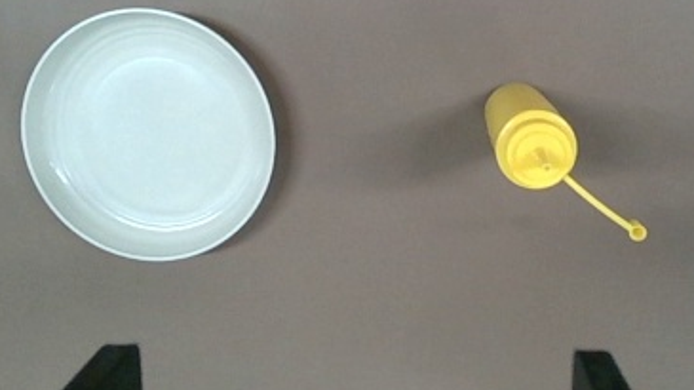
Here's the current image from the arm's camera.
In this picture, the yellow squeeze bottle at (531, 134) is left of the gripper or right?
That's right.
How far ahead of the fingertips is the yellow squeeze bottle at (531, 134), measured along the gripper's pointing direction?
26.7 centimeters more.
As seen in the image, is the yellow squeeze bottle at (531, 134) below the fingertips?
No.
